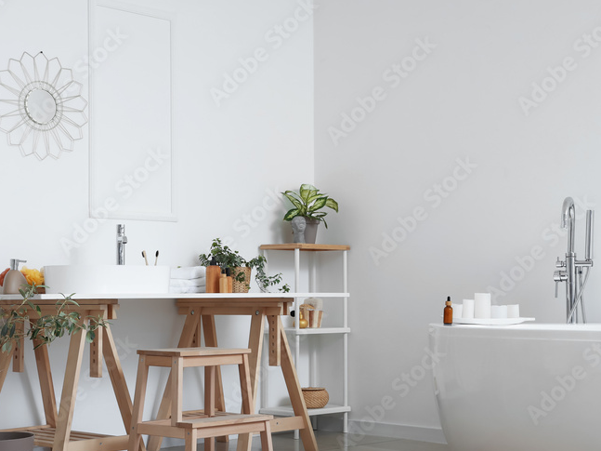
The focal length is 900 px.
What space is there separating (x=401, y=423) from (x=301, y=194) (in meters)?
1.35

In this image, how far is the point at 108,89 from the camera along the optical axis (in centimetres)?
438

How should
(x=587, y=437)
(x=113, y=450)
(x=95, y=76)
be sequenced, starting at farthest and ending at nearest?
1. (x=95, y=76)
2. (x=113, y=450)
3. (x=587, y=437)

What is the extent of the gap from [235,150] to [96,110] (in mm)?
853

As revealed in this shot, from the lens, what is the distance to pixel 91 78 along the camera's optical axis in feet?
14.2

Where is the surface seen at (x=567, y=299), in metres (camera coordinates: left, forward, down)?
(-1.17, 3.93, 0.33)

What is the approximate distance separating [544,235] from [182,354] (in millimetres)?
1783

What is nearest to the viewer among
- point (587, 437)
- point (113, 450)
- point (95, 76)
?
point (587, 437)

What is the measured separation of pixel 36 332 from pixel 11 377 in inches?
27.1

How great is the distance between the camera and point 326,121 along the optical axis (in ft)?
17.2

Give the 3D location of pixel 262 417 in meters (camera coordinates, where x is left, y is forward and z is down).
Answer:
(0.15, 3.46, 0.74)

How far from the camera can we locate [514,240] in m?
4.26

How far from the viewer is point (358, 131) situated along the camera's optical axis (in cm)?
505

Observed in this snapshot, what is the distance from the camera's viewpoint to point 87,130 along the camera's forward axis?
14.1 ft

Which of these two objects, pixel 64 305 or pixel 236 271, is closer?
pixel 64 305

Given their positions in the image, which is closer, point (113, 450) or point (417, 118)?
point (113, 450)

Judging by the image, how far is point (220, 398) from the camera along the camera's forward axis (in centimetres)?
429

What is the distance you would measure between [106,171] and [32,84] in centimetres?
53

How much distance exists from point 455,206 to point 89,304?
191 centimetres

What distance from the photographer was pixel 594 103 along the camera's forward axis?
403cm

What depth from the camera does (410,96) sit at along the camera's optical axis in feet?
15.7

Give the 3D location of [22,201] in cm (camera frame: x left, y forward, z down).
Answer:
(124, 404, -11)

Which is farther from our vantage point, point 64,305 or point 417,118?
point 417,118
